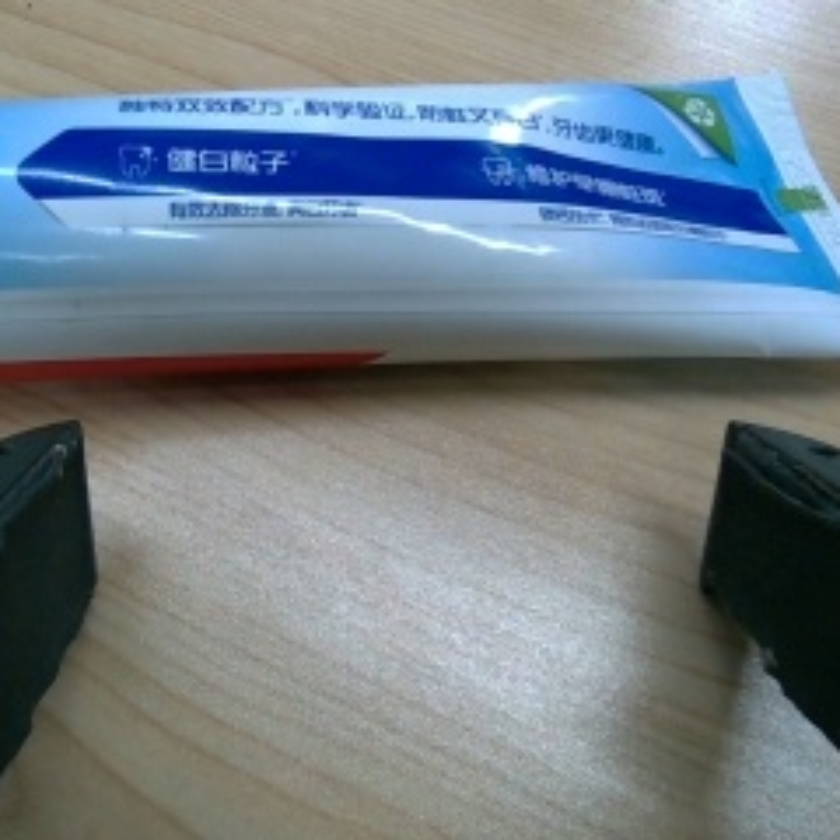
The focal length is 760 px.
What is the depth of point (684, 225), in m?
0.110
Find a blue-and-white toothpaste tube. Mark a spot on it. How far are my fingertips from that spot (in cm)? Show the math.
Where the fingertips would meet: at (391, 463), depth ≈ 11.2 cm
Blue-and-white toothpaste tube: at (225, 229), depth ≈ 9.8 cm
Forward = object depth − fingertip depth = 9.8 − 11.2 = -1.4 cm
Right of the fingertips ≈ -2.2 cm
Down from the fingertips ≈ -3.1 cm
Straight-line distance = √(forward² + right² + down²) = √((-1.4)² + (-2.2)² + (-3.1)²) = 4.1 cm
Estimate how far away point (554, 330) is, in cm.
10.6
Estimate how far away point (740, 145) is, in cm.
12.4
